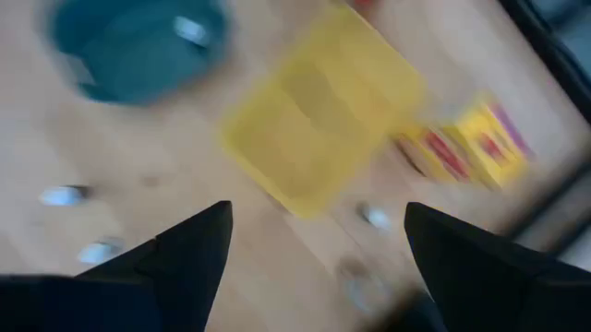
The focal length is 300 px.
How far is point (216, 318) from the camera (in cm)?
33.4
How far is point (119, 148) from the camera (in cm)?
32.5
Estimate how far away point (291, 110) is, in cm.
34.7
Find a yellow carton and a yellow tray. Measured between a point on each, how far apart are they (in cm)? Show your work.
Yellow carton: pixel (468, 150), depth ≈ 24.9 cm
Yellow tray: pixel (308, 127), depth ≈ 34.9 cm
Gap in the image plane ≈ 13.2 cm
Depth gap = 34.9 − 24.9 = 10.0 cm
Total distance = √(gap in the image plane² + depth gap²) = √(13.2² + 10.0²) = 16.6 cm
